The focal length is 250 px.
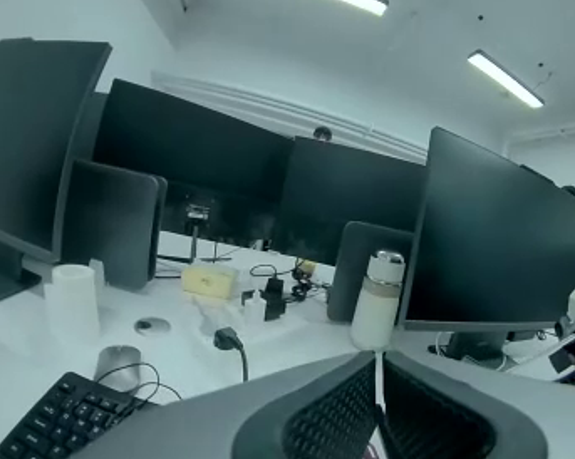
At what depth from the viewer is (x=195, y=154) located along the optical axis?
2.373ft

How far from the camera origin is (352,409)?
3.18 inches

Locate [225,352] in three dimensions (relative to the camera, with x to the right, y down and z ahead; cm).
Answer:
(-11.1, 20.1, 41.5)

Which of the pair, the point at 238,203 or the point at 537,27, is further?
the point at 537,27

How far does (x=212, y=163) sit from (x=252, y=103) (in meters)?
2.613

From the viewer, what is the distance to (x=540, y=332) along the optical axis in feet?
1.670

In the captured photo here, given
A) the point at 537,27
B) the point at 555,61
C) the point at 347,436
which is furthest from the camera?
the point at 555,61

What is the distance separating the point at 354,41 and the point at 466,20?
55.76 inches

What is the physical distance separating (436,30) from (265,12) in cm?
211.9

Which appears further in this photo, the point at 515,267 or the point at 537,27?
the point at 537,27

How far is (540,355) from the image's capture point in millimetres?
132

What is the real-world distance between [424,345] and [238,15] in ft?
13.085

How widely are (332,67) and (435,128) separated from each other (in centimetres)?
323.3

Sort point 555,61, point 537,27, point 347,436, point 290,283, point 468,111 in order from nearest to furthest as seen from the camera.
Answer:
point 347,436, point 290,283, point 537,27, point 555,61, point 468,111

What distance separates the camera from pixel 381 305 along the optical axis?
45.3 cm

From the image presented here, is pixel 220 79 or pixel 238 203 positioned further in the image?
pixel 220 79

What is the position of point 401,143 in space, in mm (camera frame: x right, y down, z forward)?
(1432, -1159, 2972)

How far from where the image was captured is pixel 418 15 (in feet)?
6.703

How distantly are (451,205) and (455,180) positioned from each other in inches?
1.65

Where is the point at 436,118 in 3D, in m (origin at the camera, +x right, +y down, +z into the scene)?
(2.002, -1.625, 2.957)

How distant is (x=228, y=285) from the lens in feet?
2.021

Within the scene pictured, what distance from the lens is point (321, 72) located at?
2.937m

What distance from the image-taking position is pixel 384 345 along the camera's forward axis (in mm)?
470
